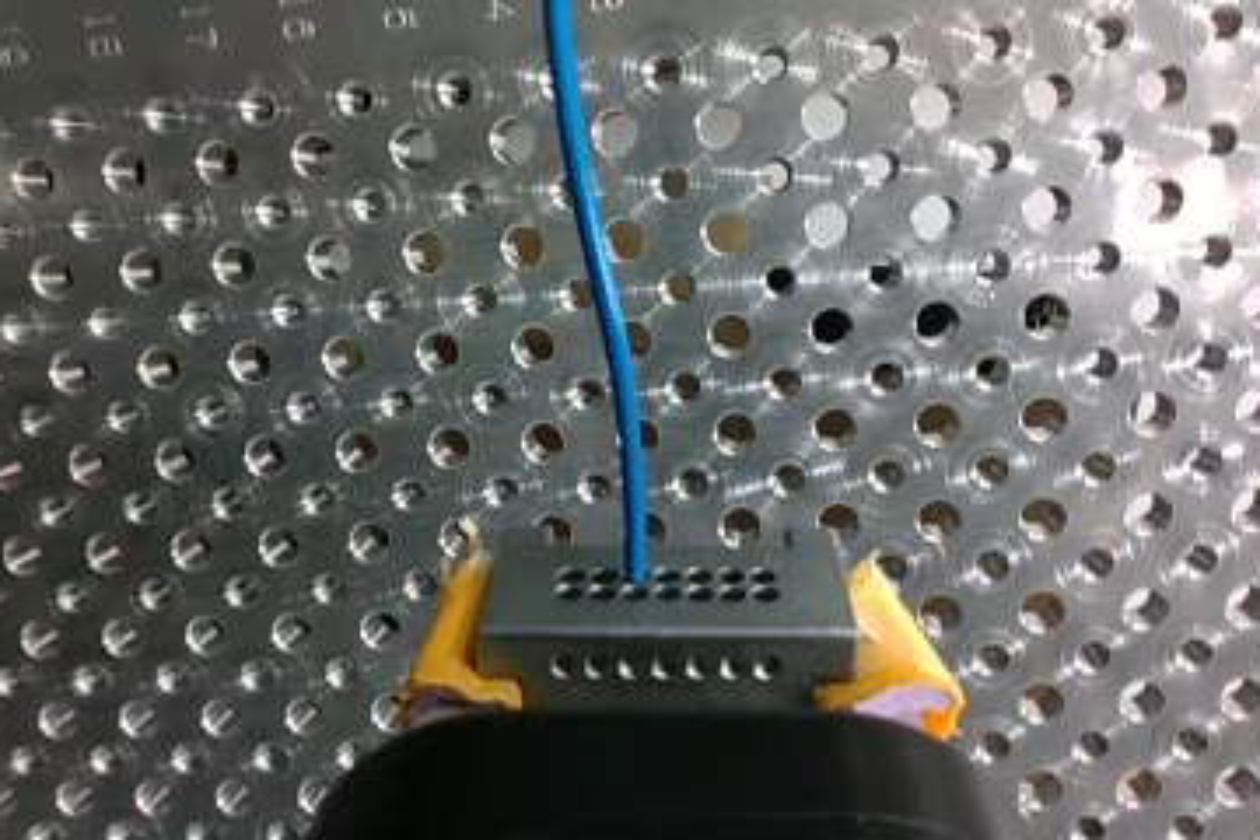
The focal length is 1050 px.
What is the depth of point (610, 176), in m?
0.20
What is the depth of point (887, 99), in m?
0.20
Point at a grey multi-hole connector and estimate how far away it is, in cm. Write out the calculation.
Location: (722, 638)
Edges: (481, 621), (852, 621)
Size in pixels = 852 - 481 = 371 px
Actual size ≈ 4.1 cm
Distance from the camera = focal length · actual size / size in pixels = 1050 · 4.1 / 371 = 11.6 cm
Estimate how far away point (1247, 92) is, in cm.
19.0
